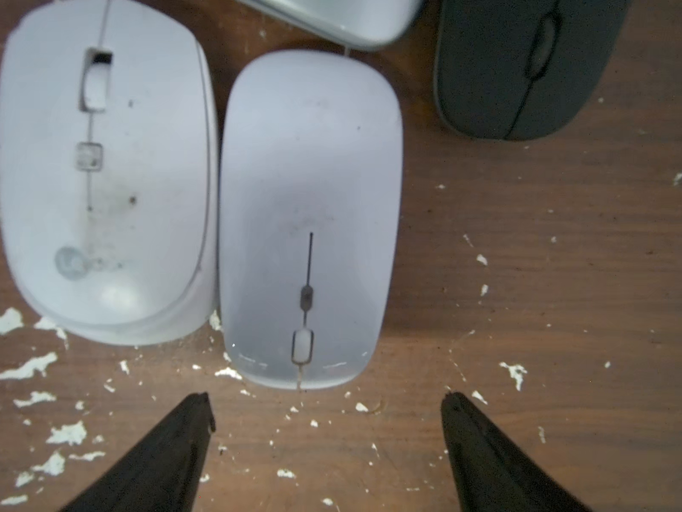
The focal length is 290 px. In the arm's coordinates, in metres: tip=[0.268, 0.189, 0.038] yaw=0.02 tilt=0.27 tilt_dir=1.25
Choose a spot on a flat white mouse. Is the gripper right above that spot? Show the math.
Flat white mouse: at (309, 213)
Going straight down, the gripper lands at: (320, 399)
Gap right in the image ≈ -0.004 m
Gap up in the image ≈ 0.061 m
Image right, in the arm's axes = (cos(yaw), sin(yaw)) = (cos(0.02), sin(0.02)) = (1.000, 0.020)
Image up, in the arm's axes = (-sin(yaw), cos(yaw)) = (-0.020, 1.000)
Move = gap right × image right + gap up × image up = -0.004 × (1.000, 0.020) + 0.061 × (-0.020, 1.000) = (-0.005, 0.061) m
New position = tip + move = (0.268, 0.189) + (-0.005, 0.061) = (0.263, 0.250) m
Distance to move = √((-0.005)² + 0.061²) = 0.061 m
Lined up (within 0.02 m)? 0.061 ≥ 0.02, so no
